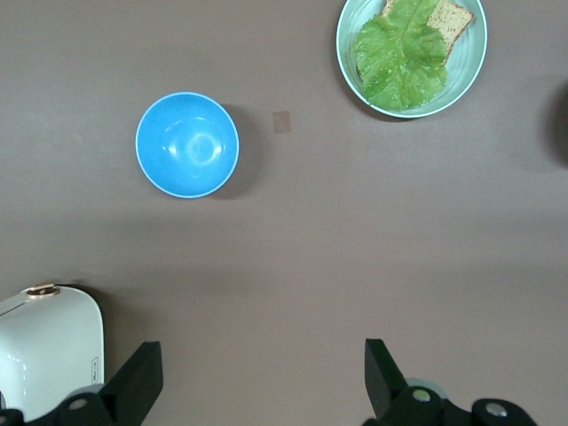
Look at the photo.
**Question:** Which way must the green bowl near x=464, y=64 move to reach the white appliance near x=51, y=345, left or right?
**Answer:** Left.

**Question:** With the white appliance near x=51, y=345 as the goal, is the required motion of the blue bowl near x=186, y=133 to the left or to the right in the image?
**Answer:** Left.

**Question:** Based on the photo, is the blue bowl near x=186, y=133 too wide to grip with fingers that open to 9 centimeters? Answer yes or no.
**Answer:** Yes.

